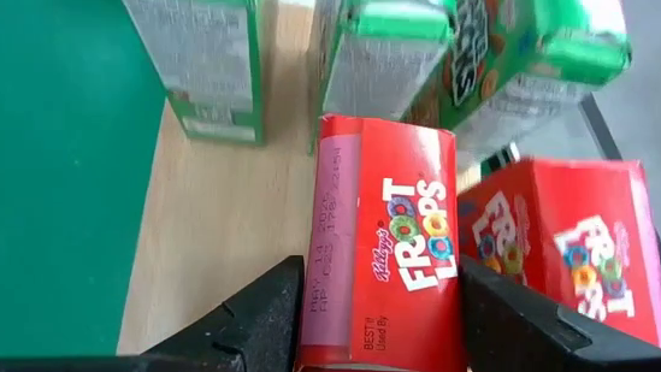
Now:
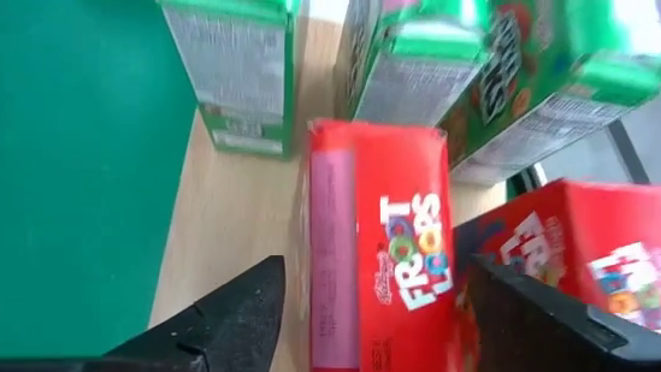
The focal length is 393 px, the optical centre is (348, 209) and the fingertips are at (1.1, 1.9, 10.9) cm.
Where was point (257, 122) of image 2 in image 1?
[226, 107]
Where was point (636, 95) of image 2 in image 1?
[600, 73]
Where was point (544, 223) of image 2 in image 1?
[511, 201]
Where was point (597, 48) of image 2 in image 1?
[560, 27]
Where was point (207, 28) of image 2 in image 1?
[166, 7]
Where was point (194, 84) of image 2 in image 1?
[159, 70]
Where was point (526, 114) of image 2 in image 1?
[495, 95]
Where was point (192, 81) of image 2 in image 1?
[156, 66]
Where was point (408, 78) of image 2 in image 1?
[375, 59]
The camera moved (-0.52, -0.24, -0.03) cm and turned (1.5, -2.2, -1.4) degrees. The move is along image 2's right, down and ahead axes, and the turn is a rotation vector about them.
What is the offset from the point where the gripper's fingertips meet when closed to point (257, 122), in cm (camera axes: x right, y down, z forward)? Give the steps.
Match in image 1: (226, 107)
Lens distortion: small
Without the rotation = (226, 107) rotated by (-1.5, 2.2, 1.4) degrees = (245, 116)
Shift in x = 245 - 257 = -12 px
Pixels from centre = 245 - 348 = -103 px
Depth = (focal length × move right - pixels from centre × move ahead) / shift = (393 × (-0.52) - (-103) × (-0.03)) / (-12) = (-204.36 - 3.09) / (-12) = -207.45 / (-12) = 17.3 cm
Right of the camera = (x - centre x) × depth / focal length = (257 - 348) × 17.3 / 393 = -4.0 cm
Down from the camera = (y - centre y) × depth / focal length = (122 - 209) × 17.3 / 393 = -3.8 cm
Offset = (right, down, depth) - fingertips = (-4.0, -3.8, 17.3) - (1.1, 1.9, 10.9) = (-5.1, -5.7, 6.4) cm
Between the fingers? no
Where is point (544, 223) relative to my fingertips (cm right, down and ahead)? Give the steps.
Match in image 1: (511, 201)
Lens distortion: small
Without the rotation = (511, 201) rotated by (-1.5, 2.2, 1.4) degrees = (529, 215)
Shift in x = 529 - 544 = -15 px
Pixels from centre = 529 - 348 = 181 px
Depth = (focal length × move right - pixels from centre × move ahead) / shift = (393 × (-0.52) - 181 × (-0.03)) / (-15) = (-204.36 - (-5.43)) / (-15) = -198.93 / (-15) = 13.3 cm
Right of the camera = (x - centre x) × depth / focal length = (544 - 348) × 13.3 / 393 = 6.6 cm
Down from the camera = (y - centre y) × depth / focal length = (223 - 209) × 13.3 / 393 = 0.5 cm
Offset = (right, down, depth) - fingertips = (6.6, 0.5, 13.3) - (1.1, 1.9, 10.9) = (5.5, -1.4, 2.4) cm
Between the fingers? no
